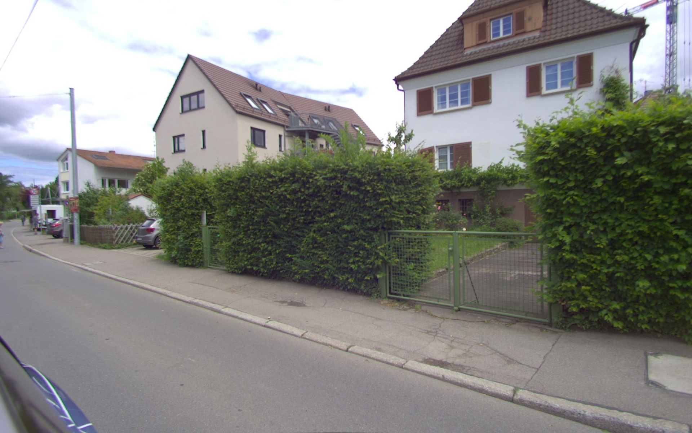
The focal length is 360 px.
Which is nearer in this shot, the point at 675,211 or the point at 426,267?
the point at 675,211

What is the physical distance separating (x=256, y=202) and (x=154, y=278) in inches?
140

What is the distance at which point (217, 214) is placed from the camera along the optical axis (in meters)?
10.9

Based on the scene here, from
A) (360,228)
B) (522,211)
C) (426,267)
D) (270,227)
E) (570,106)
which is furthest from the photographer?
(522,211)

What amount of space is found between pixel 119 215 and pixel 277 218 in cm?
1545

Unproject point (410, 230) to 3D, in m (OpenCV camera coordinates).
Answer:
(1.27, 0.27, 6.55)

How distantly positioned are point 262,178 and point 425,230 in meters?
3.62

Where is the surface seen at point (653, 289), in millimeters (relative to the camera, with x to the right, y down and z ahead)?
(3344, 766, 3839)

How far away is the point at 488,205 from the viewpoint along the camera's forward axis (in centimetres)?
1526

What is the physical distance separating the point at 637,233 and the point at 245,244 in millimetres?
7254

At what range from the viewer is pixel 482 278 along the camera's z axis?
25.4 feet

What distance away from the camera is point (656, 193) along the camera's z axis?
12.5 ft

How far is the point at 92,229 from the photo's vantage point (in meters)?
18.7

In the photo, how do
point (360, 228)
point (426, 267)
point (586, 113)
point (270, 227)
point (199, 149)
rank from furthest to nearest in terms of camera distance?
1. point (199, 149)
2. point (270, 227)
3. point (360, 228)
4. point (426, 267)
5. point (586, 113)

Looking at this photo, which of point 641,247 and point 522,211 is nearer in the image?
point 641,247

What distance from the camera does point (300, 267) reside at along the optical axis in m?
7.45

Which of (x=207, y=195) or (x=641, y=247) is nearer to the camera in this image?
(x=641, y=247)

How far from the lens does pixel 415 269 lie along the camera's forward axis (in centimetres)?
656

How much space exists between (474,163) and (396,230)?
1190cm

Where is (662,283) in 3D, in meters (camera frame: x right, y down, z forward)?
(3.30, 0.68, 3.68)

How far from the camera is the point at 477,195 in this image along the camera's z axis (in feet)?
54.3

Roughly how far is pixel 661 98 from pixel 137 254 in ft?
53.2

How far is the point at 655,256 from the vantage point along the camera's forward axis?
389 centimetres
